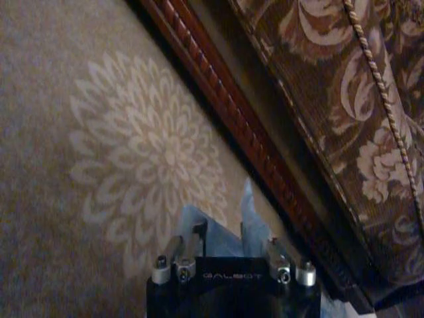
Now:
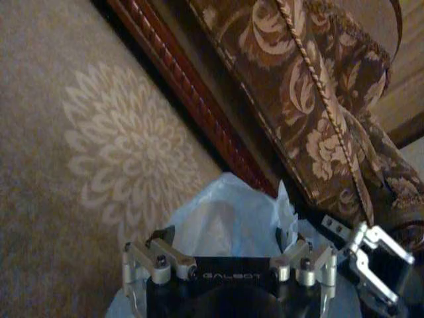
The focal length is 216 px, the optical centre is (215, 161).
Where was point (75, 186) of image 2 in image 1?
[77, 197]
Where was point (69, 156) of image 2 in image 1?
[73, 161]
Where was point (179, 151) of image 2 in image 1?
[203, 154]
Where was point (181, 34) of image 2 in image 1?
[209, 19]
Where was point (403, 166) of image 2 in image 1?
out of view
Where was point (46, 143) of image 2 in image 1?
[45, 145]
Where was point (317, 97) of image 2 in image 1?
[376, 101]
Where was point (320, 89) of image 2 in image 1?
[383, 90]
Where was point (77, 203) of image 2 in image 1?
[77, 217]
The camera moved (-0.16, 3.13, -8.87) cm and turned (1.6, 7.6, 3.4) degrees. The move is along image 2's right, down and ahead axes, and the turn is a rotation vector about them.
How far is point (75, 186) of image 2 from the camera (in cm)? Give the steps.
Match in image 1: (77, 197)
Lens distortion: small, but non-square pixels can throw off triangulation
Depth: about 39.7 cm
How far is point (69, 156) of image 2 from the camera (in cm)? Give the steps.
Match in image 1: (73, 161)
Lens distortion: small
Without the rotation = (73, 161) rotated by (-1.6, -7.6, -3.4) degrees = (28, 178)
Parallax in x = 28 - 69 = -41 px
Pixels from centre = 28 - 215 = -187 px
Depth = (focal length * move right - pixels from centre * move ahead) / parallax = (216 * (-0.16) - (-187) * (-8.87)) / (-41) = (-34.56 - 1658.69) / (-41) = -1693.25 / (-41) = 41.3 cm
